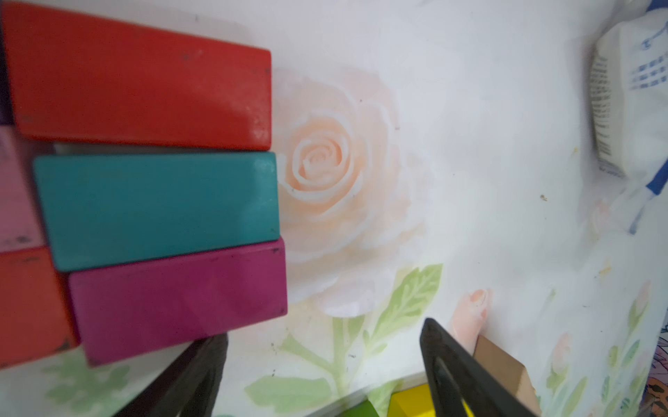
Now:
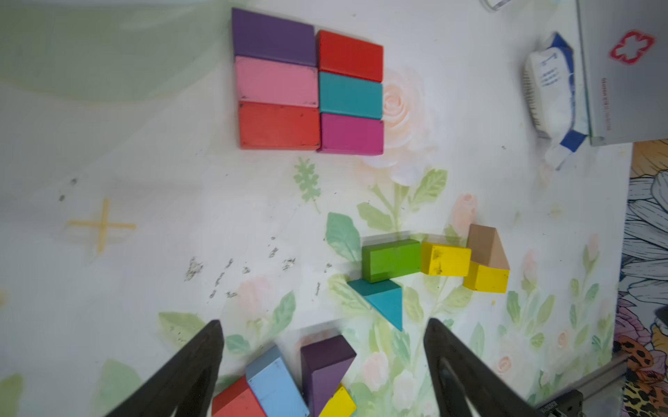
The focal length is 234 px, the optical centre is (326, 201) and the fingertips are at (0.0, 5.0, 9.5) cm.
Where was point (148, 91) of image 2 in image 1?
out of view
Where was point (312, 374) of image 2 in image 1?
out of view
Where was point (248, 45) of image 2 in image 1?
out of view
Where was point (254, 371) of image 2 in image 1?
out of view
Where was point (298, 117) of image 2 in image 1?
out of view
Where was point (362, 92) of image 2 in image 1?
[207, 186]
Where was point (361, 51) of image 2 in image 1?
[193, 72]
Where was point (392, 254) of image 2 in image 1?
out of view
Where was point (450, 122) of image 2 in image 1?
[451, 176]
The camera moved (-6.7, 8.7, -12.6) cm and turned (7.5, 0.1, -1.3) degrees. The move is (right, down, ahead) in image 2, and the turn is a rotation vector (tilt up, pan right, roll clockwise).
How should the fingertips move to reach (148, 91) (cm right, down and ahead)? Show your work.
Match in image 1: out of view, so can't triangulate
Estimated depth ≈ 15.5 cm
Right of the camera ≈ -11.8 cm
Down from the camera ≈ -6.8 cm
Offset = (right, down, depth) - fingertips = (-11.8, -6.8, 15.5) - (0.0, 5.0, 9.5) = (-11.8, -11.8, 6.0) cm
Would the fingertips close on that exact spot? no
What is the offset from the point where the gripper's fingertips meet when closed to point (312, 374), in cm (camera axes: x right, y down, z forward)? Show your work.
Match in image 1: out of view, so can't triangulate
Estimated depth ≈ 18.3 cm
Right of the camera ≈ -1.1 cm
Down from the camera ≈ 12.7 cm
Offset = (right, down, depth) - fingertips = (-1.1, 12.7, 18.3) - (0.0, 5.0, 9.5) = (-1.1, 7.7, 8.8) cm
Would the fingertips close on that exact spot? no
